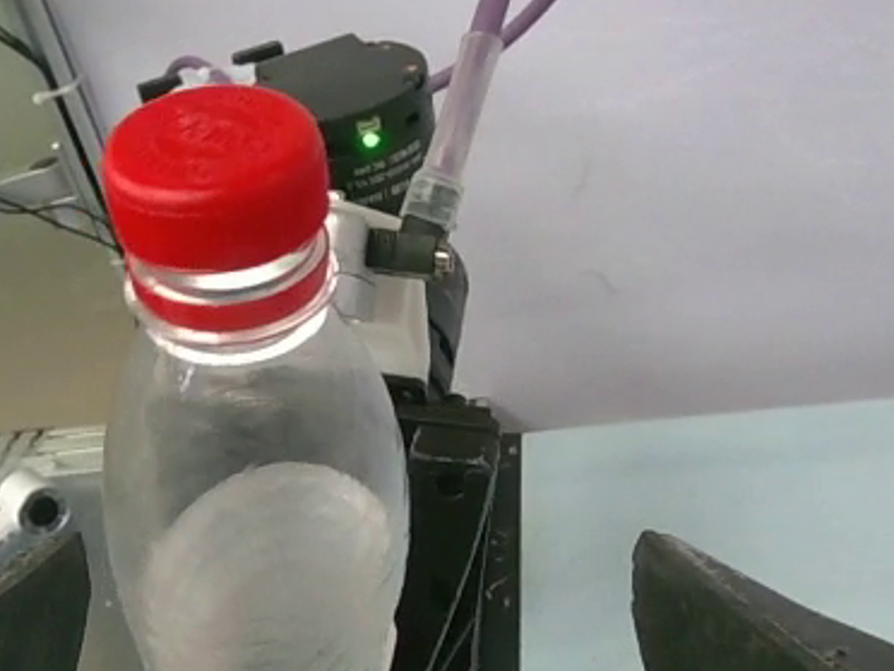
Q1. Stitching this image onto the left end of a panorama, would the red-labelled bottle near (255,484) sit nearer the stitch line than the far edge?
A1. no

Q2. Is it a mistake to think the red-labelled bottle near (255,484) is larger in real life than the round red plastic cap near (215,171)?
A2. no

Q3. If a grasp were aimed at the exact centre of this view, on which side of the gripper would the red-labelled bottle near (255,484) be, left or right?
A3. left

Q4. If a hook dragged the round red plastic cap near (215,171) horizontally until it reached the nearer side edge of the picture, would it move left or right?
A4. left

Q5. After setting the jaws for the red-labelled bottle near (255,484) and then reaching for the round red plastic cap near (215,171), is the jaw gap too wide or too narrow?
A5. too wide

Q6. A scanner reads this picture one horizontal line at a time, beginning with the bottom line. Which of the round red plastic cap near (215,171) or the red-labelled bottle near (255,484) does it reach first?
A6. the red-labelled bottle

